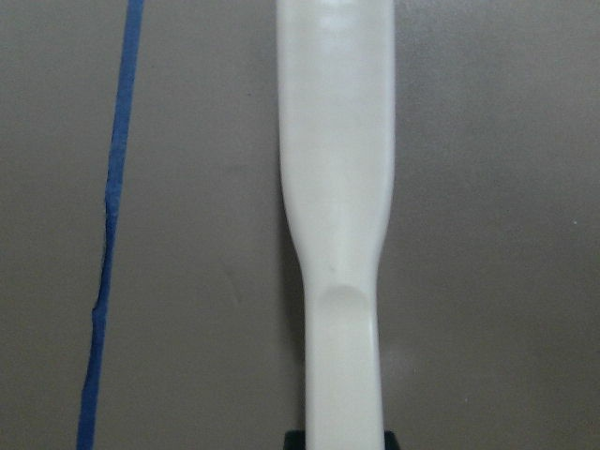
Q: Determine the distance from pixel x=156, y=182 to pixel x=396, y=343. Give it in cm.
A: 15.8
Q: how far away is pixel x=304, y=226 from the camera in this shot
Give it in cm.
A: 17.5
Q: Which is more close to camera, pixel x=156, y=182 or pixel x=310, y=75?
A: pixel x=310, y=75
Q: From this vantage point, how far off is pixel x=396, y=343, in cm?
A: 22.5
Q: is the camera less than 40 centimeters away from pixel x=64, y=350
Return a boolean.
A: true
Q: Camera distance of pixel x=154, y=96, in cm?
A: 24.9
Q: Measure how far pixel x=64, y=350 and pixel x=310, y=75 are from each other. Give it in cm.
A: 20.6
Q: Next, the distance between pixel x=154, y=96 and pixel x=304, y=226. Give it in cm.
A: 13.5
